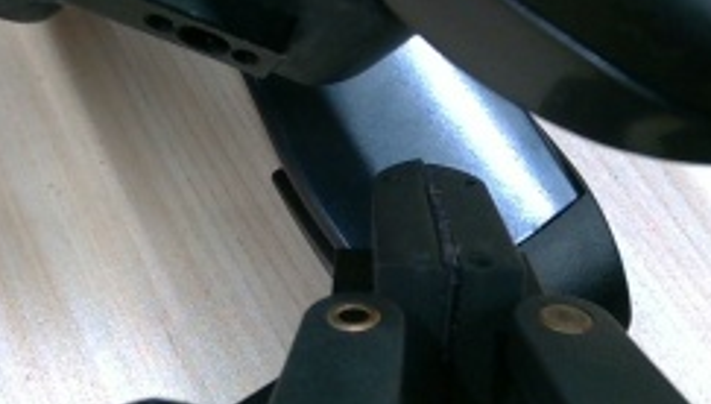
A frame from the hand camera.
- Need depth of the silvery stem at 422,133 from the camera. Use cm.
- about 12.1 cm
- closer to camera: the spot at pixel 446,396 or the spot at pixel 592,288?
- the spot at pixel 446,396
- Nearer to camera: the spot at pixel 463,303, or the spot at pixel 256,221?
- the spot at pixel 463,303
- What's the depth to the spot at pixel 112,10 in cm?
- about 6.4 cm
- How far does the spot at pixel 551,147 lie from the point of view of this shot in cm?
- about 12.0 cm
